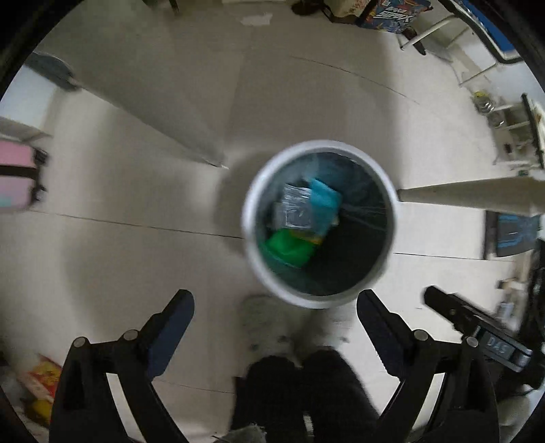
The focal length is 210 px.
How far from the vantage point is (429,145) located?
0.57 m

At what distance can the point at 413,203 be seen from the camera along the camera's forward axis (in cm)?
58.2

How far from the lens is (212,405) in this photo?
0.61 m

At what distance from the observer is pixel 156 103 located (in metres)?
0.14

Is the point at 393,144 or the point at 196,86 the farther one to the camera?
the point at 393,144

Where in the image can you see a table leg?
[470, 197]

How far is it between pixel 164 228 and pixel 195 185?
0.14 metres

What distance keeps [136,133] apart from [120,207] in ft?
0.73

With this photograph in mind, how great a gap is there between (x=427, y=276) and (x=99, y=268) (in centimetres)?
115.8

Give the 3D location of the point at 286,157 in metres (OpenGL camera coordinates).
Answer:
(0.018, 0.103, -0.280)

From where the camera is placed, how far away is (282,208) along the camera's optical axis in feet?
1.32

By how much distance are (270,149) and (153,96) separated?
41.2 cm

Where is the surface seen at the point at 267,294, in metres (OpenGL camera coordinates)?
(-0.019, -0.174, -0.558)

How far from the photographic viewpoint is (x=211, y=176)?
0.51 m

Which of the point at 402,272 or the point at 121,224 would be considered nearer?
the point at 121,224

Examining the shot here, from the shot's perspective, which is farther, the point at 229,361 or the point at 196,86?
the point at 229,361

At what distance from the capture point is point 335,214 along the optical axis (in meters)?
0.43

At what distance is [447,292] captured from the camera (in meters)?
0.66

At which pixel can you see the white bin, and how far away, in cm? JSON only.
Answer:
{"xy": [318, 300], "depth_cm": 29.1}
